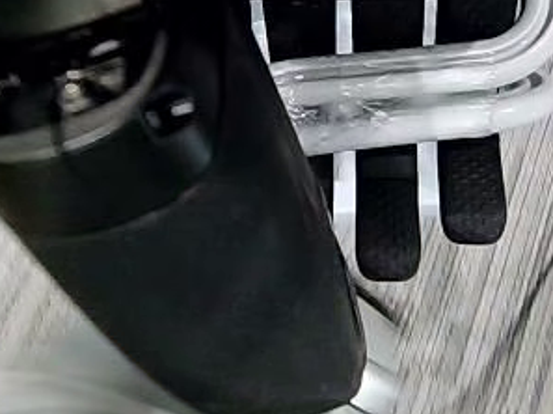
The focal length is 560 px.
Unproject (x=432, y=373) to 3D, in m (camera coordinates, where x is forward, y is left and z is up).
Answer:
(0.604, -0.170, -0.181)

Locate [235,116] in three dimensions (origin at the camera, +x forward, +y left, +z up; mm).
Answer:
(60, 4, 10)

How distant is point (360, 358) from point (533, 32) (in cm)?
7.3

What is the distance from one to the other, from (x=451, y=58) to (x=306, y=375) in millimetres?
69

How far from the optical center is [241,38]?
0.203ft

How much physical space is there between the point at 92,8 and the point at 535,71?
3.52 inches

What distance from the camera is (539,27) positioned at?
0.350ft

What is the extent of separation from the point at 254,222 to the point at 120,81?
2.1 centimetres

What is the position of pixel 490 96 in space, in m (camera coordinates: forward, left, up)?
(0.114, -0.046, 0.024)

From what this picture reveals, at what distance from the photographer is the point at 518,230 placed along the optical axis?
62.6 centimetres

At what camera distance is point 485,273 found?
0.620 m

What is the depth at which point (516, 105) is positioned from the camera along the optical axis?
0.370 ft

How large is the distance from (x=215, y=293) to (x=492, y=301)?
605 millimetres

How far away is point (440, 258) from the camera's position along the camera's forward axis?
0.631 meters

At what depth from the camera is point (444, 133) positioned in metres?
0.115

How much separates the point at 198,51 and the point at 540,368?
637mm

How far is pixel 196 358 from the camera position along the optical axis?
0.244 ft

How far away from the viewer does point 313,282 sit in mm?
75
